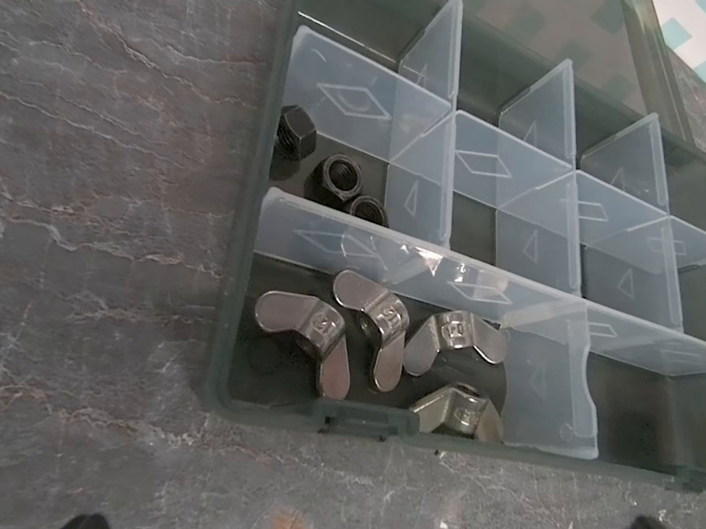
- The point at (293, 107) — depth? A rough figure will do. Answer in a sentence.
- The range from the camera to the point at (293, 107) is 23 centimetres.
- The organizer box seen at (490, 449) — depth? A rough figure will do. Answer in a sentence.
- The range from the camera to the organizer box seen at (490, 449) is 19 centimetres.
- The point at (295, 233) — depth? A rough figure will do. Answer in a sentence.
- The range from the camera to the point at (295, 233) is 19 centimetres.
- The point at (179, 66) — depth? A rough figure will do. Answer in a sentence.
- The range from the camera to the point at (179, 66) is 23 centimetres.
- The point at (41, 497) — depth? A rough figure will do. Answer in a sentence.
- The range from the camera to the point at (41, 497) is 17 centimetres.
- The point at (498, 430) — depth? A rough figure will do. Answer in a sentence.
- The range from the camera to the point at (498, 430) is 24 centimetres.
